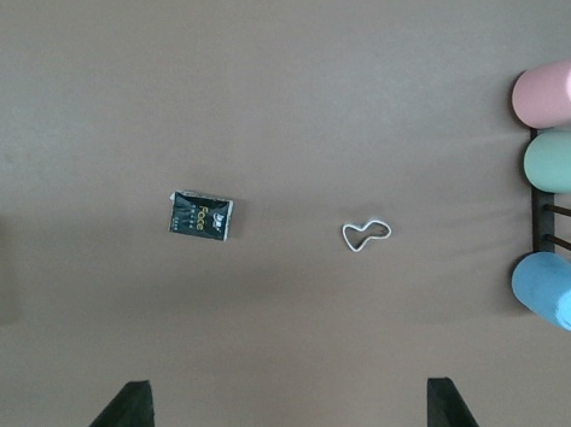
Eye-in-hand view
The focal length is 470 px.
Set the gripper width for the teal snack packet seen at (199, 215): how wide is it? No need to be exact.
roughly 8 centimetres
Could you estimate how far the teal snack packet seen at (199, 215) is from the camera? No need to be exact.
Somewhere near 61 centimetres.
